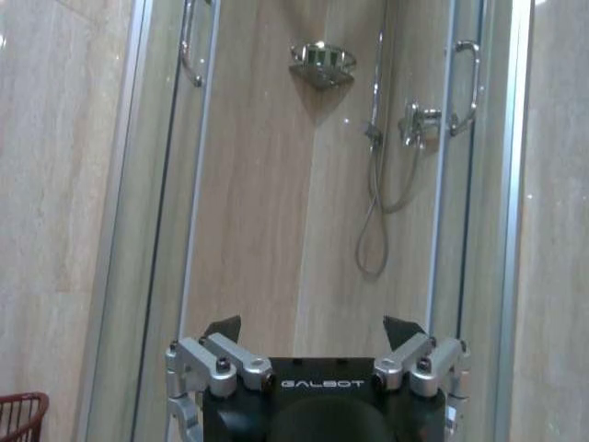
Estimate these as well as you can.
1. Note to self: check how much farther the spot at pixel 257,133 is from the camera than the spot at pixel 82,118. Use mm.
390 mm
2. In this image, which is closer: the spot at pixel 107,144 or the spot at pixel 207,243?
the spot at pixel 107,144
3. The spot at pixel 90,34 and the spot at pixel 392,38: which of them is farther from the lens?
the spot at pixel 392,38
